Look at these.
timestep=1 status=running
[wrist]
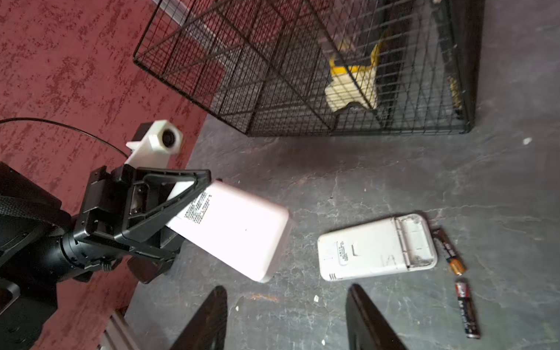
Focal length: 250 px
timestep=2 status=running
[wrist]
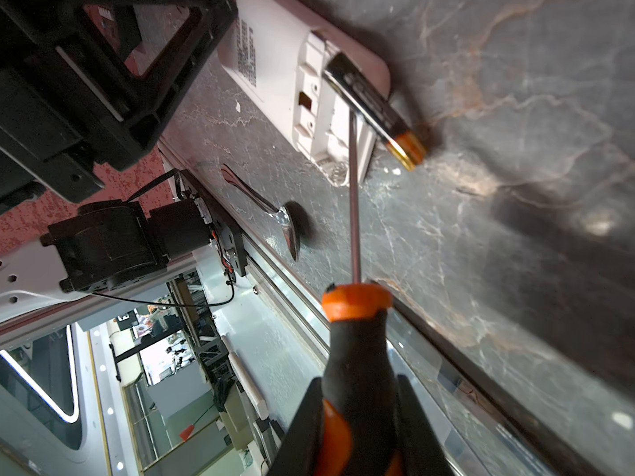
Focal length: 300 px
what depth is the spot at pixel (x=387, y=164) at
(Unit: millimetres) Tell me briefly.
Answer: Maybe 121mm.
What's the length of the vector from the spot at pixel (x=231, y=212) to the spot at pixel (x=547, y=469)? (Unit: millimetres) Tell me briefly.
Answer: 327mm or so.
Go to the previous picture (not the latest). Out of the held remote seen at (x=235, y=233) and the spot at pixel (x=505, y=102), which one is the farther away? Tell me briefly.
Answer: The spot at pixel (x=505, y=102) is deeper.
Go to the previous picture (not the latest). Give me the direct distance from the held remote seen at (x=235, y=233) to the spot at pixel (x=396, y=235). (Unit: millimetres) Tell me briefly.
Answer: That's roughly 185mm.
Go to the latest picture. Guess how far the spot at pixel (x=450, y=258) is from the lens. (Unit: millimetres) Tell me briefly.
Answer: Looks like 110mm.
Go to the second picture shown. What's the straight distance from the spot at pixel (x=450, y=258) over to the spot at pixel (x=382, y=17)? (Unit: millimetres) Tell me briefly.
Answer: roughly 85mm
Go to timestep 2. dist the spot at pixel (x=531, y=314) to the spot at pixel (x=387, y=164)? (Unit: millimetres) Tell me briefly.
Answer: Somewhere around 73mm.
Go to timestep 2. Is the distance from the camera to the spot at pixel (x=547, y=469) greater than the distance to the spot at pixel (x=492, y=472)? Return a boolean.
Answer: False
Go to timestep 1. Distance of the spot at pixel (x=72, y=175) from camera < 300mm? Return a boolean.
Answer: False
